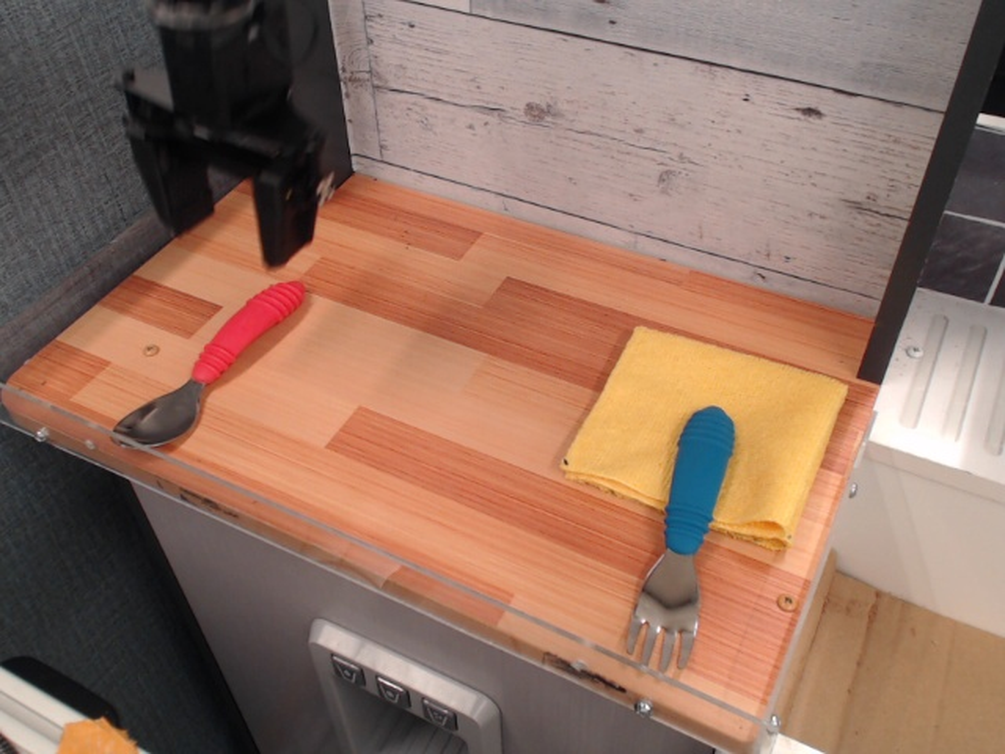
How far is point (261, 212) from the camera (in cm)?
39.8
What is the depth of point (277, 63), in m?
0.393
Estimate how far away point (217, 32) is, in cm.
35.0
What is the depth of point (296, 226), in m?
0.420
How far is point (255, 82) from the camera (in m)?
0.385
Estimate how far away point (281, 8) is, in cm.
38.3
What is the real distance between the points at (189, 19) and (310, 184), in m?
0.075
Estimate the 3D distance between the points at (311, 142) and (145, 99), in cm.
7.8
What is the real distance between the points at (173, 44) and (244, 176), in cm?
6.0
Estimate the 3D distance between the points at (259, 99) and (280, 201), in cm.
4.4
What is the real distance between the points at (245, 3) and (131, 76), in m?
0.077
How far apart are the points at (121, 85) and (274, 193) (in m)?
0.083
